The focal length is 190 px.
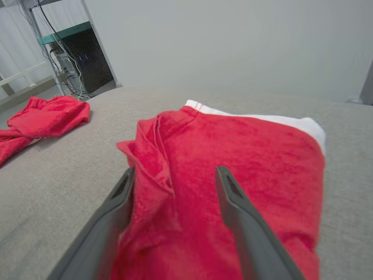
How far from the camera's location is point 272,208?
0.396 ft

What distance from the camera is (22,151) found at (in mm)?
338

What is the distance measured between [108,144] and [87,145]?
0.040 meters

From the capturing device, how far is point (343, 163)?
17.9cm

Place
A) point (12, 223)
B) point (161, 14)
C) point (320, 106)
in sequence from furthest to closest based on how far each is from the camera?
point (161, 14), point (320, 106), point (12, 223)

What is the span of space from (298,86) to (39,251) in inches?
25.50

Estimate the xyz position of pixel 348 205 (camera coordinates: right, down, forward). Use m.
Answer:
(0.124, 0.050, 0.146)

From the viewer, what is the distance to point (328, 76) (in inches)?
19.85

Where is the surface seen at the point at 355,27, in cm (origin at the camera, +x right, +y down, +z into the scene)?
(35.8, -23.8, 42.6)

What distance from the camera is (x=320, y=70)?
1.664 feet

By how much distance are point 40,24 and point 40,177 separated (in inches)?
62.03

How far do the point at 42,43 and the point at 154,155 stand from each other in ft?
5.310

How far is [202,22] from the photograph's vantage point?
0.599 m

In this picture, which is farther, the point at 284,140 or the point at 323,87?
the point at 323,87

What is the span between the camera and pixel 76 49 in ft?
4.681

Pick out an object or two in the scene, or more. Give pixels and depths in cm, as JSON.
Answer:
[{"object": "red cloth", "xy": [237, 155], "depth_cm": 13.9}]

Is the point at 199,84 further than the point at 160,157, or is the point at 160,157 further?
the point at 199,84

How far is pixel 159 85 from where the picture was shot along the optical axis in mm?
848
